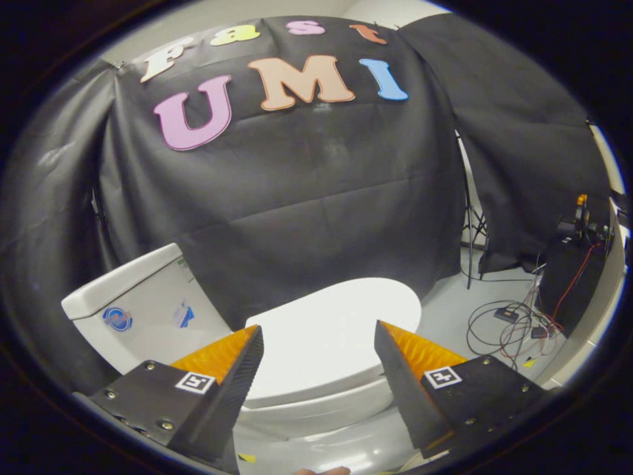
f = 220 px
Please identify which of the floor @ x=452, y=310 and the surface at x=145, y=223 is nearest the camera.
the surface at x=145, y=223

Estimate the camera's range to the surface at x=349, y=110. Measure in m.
0.666 metres

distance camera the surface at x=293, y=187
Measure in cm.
69.3 centimetres

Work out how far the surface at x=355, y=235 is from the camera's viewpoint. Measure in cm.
76.4 centimetres

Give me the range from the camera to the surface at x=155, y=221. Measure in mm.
613 millimetres

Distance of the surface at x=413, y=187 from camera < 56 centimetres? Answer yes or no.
no

